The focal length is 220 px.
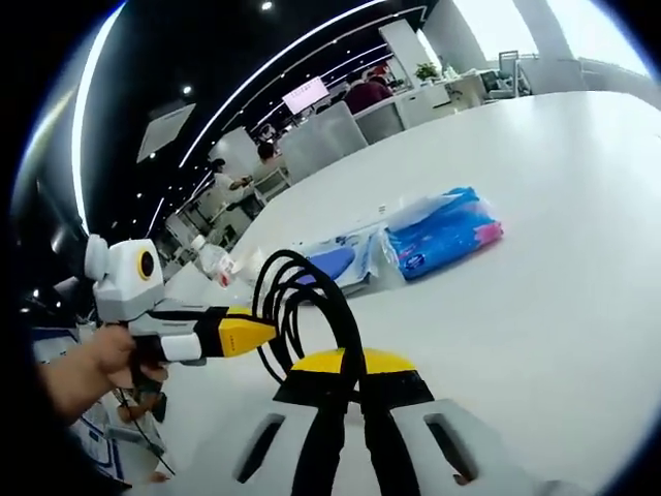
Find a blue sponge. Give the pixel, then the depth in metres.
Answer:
(331, 264), 0.349 metres

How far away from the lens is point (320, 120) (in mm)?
1010

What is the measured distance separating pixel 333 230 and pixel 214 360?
385 millimetres

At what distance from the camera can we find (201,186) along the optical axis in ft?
15.51

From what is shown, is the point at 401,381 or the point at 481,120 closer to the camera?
the point at 401,381

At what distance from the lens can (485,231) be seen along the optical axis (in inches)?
8.52

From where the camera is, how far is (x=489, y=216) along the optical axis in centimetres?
22.5

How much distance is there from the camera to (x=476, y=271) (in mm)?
216

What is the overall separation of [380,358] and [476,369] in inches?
4.50

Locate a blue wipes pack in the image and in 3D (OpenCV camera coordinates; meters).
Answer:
[444,233], at (0.114, -0.024, 0.242)

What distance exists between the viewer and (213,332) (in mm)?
123

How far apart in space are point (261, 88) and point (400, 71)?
10.876 ft

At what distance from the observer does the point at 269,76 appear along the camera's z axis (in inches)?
138.84

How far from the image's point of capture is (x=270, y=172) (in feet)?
8.62

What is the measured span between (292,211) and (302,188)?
23.8 cm

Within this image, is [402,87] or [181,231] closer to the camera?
[402,87]

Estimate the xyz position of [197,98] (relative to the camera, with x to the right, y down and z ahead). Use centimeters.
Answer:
(-274.7, -282.4, 249.9)

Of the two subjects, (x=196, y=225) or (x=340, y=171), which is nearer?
(x=340, y=171)

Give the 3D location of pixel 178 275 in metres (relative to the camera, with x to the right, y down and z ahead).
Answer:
(-1.766, 0.227, 1.759)
